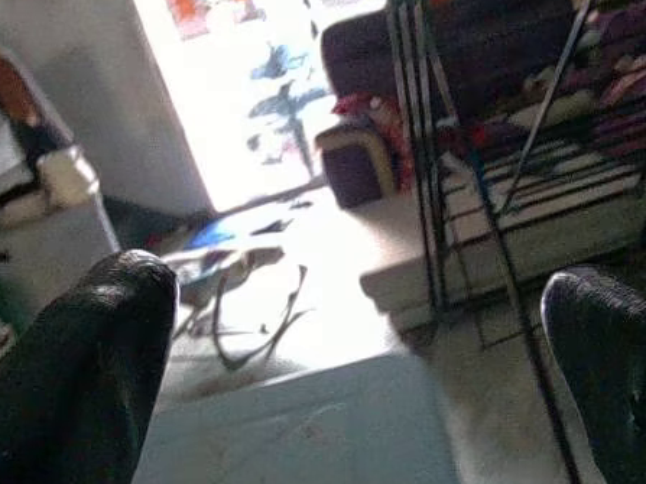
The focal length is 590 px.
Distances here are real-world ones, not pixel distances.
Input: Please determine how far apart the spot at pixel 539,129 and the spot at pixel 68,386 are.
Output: 73.6 cm
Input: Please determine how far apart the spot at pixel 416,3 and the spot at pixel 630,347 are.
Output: 91.5 cm
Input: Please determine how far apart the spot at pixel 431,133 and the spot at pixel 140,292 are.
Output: 109.0 cm
